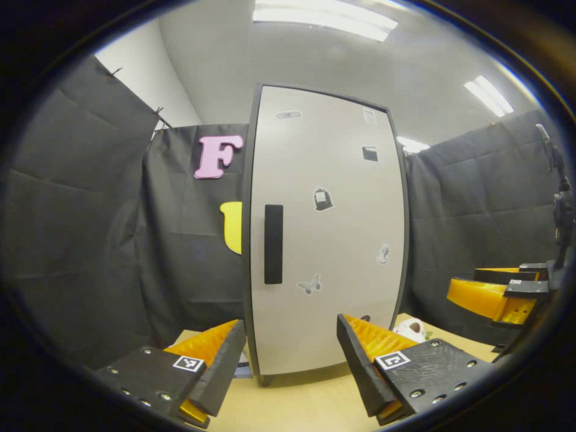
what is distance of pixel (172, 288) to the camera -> It's about 0.942 m away.
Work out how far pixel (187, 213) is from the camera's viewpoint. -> I'd estimate 1.056 m.
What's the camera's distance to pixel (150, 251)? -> Looks like 0.951 m.
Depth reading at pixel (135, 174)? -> Around 0.991 m.
